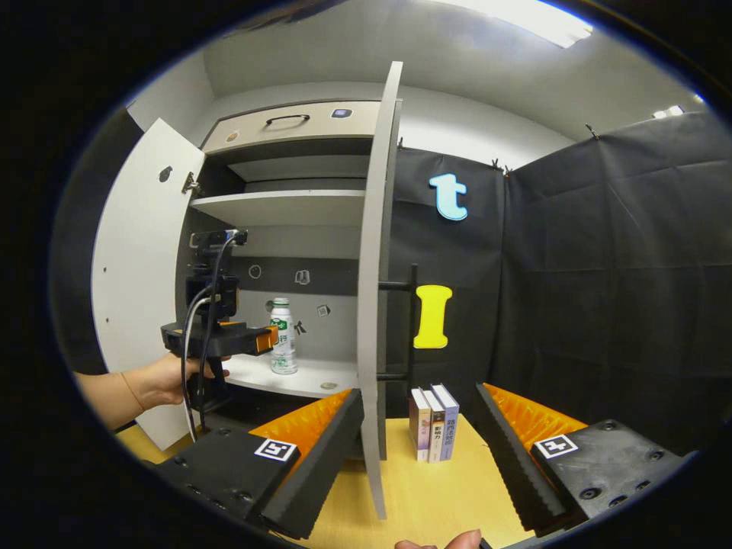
Question: Distance from camera: which is greater, point column 337, row 287 or point column 514, row 260?
Answer: Point column 514, row 260 is further away.

Question: What is the distance between the camera and point column 408, row 164?
Answer: Approximately 43.5 inches.

Question: From the camera, how far is point column 503, row 168?
Answer: Approximately 47.0 inches.

Question: Determine whether point column 345, row 277 is positioned at a distance of less than 12 inches from the camera. True or false?
Answer: False.

Question: Quick check: how far is point column 337, row 287 from point column 408, row 164?
Answer: Just about 31.7 inches.

